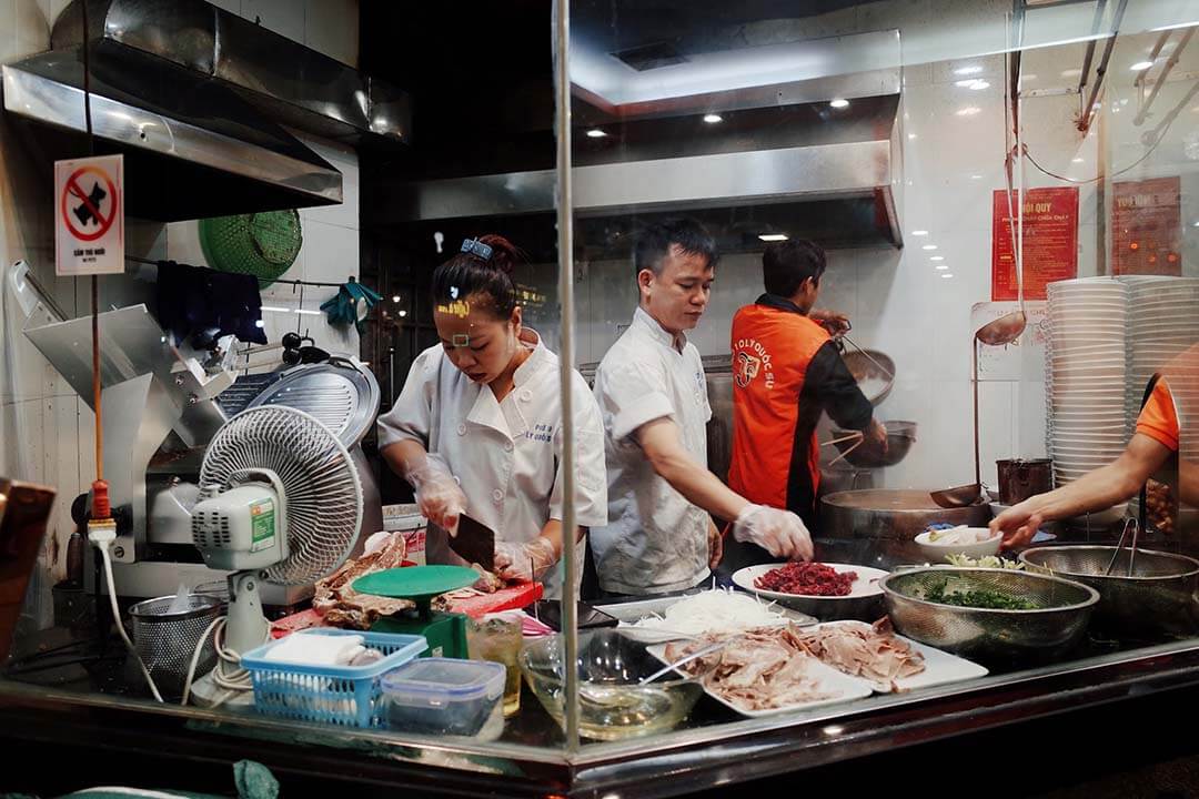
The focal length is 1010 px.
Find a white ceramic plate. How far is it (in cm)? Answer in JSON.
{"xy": [823, 684], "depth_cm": 158.3}
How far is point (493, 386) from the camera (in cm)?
188.3
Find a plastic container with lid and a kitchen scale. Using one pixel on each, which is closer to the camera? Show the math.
Plastic container with lid: pixel (445, 697), depth ~ 146.1 cm
Kitchen scale: pixel (422, 597), depth ~ 161.7 cm
Comparison: 146.1 < 161.7
Closer: plastic container with lid
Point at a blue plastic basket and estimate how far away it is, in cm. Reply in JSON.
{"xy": [330, 681], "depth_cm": 150.3}
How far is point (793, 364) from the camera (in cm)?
228.1
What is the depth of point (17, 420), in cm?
226.2
